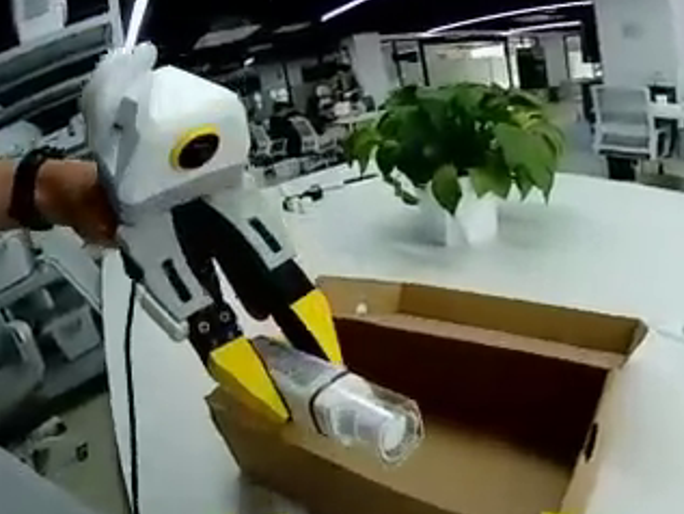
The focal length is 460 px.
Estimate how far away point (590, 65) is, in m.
4.935
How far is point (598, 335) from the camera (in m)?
0.451
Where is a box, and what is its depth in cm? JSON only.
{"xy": [508, 379], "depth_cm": 37.1}
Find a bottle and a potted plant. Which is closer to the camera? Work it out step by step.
Bottle: pixel (331, 400), depth ≈ 19.7 cm
Potted plant: pixel (460, 145), depth ≈ 66.5 cm
Depths: 19.7 < 66.5
Closer: bottle
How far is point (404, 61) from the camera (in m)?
5.624
